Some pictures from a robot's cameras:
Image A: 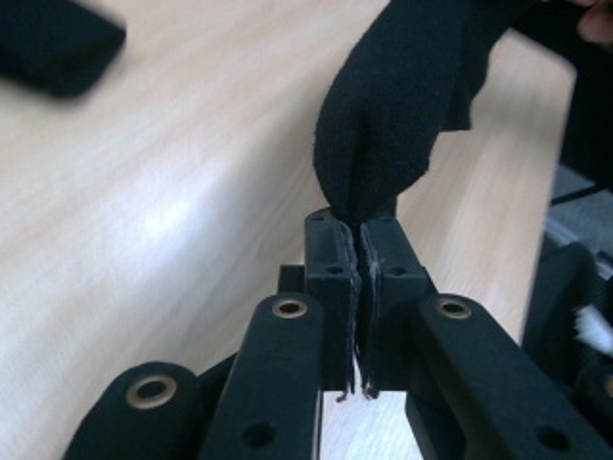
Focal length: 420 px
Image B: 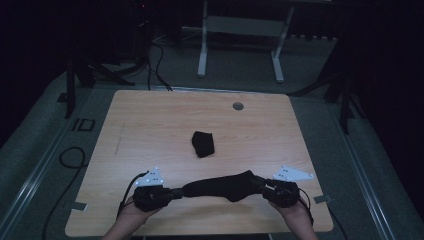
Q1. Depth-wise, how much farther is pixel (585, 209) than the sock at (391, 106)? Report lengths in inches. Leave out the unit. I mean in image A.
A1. 46.9

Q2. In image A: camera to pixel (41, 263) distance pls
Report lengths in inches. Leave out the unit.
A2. 6.2

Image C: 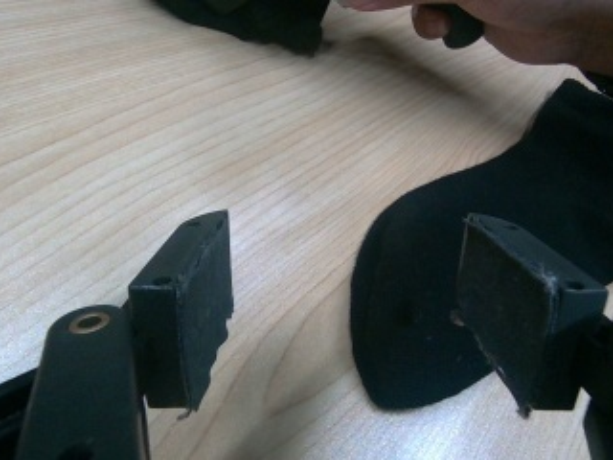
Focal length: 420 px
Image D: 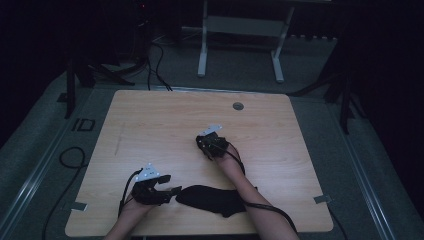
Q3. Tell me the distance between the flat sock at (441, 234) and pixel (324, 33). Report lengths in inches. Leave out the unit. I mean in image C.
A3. 6.0

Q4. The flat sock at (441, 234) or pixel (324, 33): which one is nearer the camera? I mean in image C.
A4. flat sock at (441, 234)

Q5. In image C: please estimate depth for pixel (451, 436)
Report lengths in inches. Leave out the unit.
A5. 5.0

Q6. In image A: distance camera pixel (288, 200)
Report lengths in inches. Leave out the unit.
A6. 8.4

